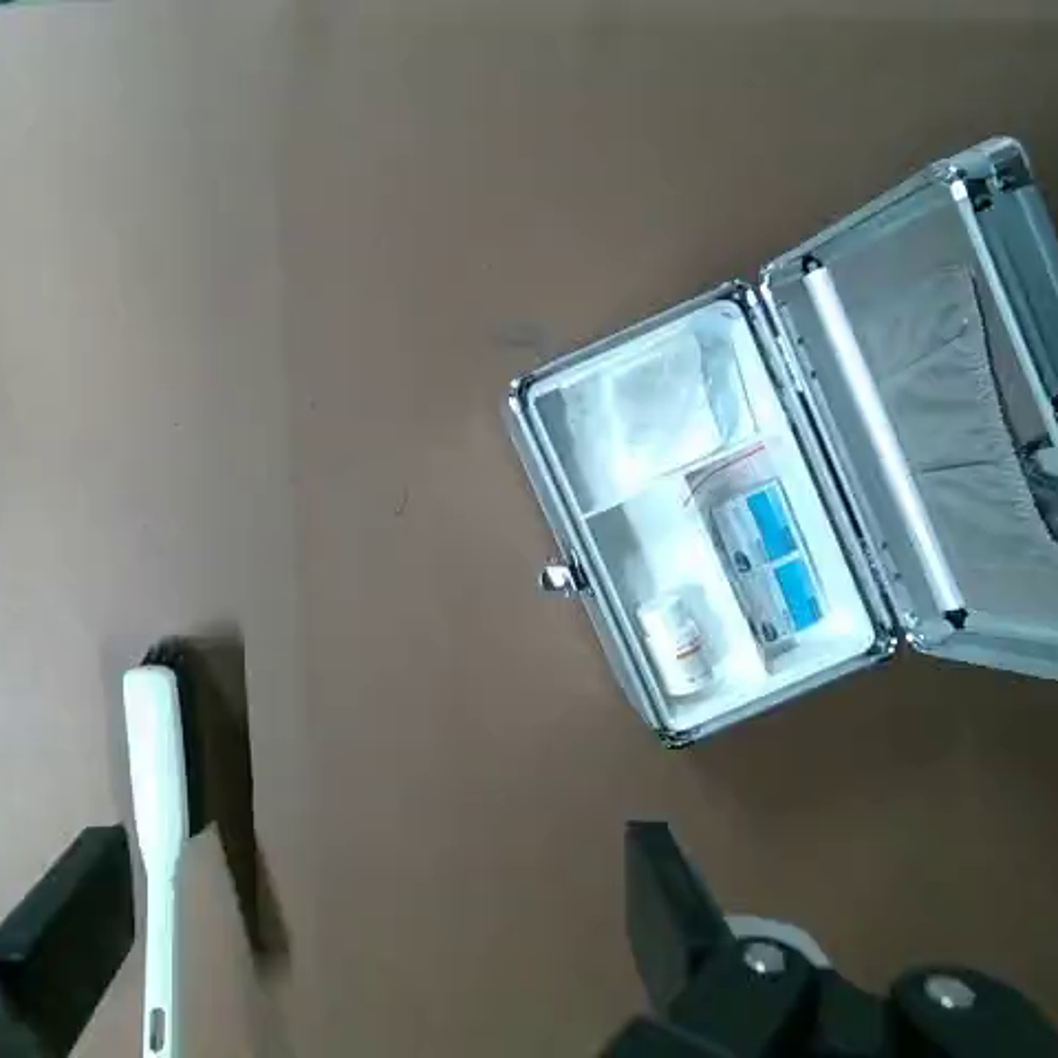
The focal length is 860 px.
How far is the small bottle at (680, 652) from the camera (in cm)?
53.2
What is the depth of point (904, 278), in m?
0.429
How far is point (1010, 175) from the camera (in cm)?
35.0
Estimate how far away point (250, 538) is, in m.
0.641
